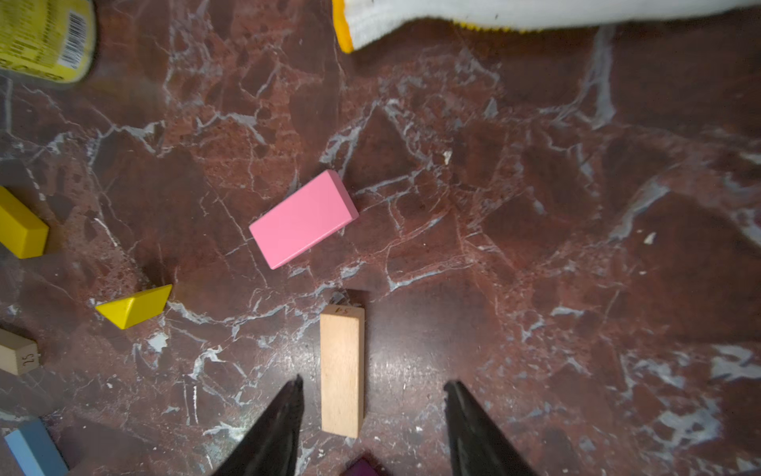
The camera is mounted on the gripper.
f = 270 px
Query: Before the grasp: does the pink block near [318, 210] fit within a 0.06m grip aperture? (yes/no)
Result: Yes.
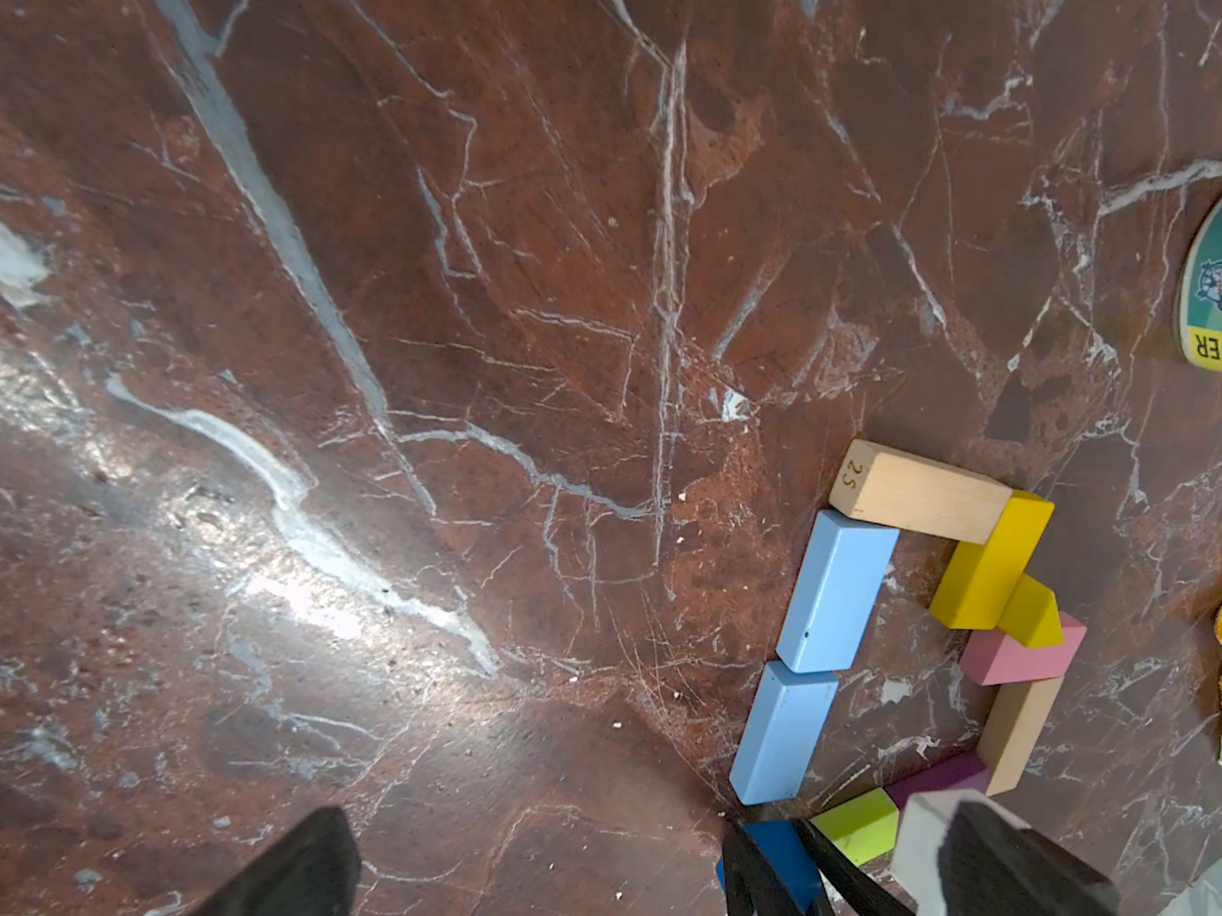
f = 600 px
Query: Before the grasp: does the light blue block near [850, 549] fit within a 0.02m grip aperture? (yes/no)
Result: No.
